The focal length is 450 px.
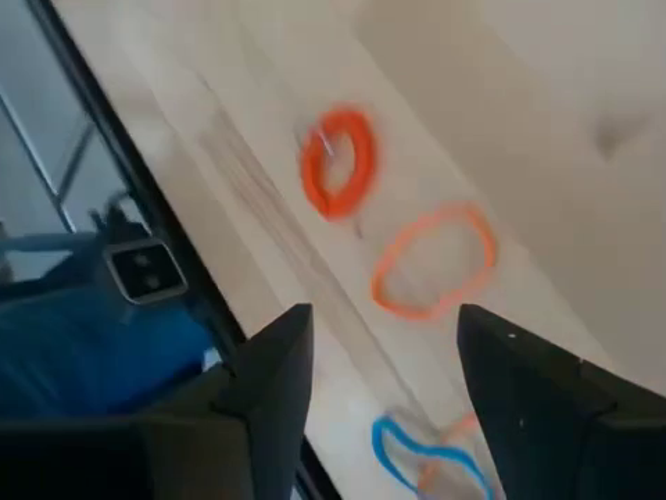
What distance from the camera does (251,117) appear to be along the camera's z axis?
27.5 centimetres

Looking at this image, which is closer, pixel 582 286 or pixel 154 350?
pixel 582 286

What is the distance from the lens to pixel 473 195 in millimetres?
201

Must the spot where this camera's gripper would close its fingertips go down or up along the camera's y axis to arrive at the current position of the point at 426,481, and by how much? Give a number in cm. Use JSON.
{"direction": "down", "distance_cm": 10.7}

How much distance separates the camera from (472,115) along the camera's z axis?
0.643 ft

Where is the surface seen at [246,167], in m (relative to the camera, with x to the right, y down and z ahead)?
(-0.054, -0.052, 0.285)

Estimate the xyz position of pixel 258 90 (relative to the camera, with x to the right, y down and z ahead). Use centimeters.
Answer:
(-4.4, -9.5, 26.8)

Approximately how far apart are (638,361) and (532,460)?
0.439 feet

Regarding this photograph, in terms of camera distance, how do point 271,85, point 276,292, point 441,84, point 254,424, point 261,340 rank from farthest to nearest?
point 276,292
point 271,85
point 441,84
point 261,340
point 254,424

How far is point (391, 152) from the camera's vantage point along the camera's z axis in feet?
0.730

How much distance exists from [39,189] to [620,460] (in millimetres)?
533

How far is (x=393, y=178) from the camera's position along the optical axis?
0.224 m

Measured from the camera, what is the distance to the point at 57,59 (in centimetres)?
40.0

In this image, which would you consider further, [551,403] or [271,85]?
[271,85]

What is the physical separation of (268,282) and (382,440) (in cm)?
11.7

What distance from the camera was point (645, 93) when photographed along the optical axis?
0.158 meters

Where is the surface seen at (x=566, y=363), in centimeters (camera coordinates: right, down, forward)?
(3.9, 1.9, 7.4)

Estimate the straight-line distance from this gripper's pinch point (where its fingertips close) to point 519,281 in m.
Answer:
0.110

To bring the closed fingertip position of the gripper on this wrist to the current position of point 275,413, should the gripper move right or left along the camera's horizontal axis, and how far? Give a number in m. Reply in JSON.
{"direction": "left", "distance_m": 0.023}

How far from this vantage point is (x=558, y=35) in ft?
0.562

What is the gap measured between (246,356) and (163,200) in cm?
30.1

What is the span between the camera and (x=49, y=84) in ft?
1.365

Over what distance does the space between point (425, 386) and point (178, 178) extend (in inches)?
8.74

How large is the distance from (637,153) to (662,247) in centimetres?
3.6

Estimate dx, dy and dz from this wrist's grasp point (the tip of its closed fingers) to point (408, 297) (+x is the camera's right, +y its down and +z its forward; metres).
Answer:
(0.024, 0.007, 0.121)

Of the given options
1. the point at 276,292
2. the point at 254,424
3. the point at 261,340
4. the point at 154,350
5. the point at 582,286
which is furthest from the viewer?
the point at 154,350
